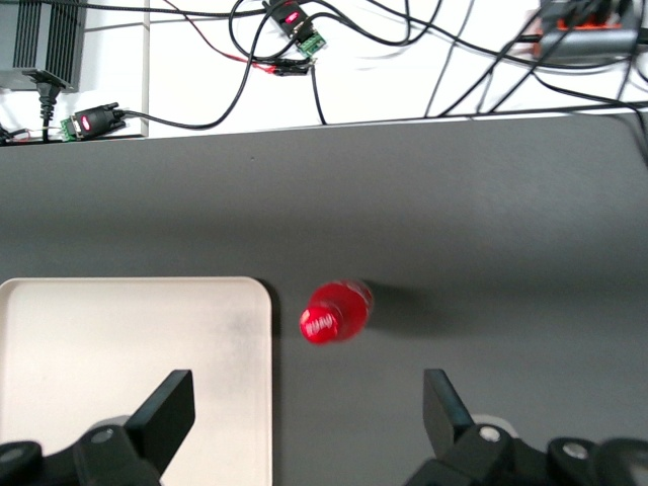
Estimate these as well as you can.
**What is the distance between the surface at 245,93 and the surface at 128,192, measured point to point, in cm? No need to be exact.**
Approximately 20 cm

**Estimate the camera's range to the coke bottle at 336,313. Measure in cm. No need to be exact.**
Approximately 27 cm

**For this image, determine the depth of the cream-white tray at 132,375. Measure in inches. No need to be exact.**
Approximately 19 in

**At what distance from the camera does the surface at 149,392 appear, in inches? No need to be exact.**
Approximately 19 in

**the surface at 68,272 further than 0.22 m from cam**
Yes

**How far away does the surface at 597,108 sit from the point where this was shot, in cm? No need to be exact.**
Approximately 42 cm

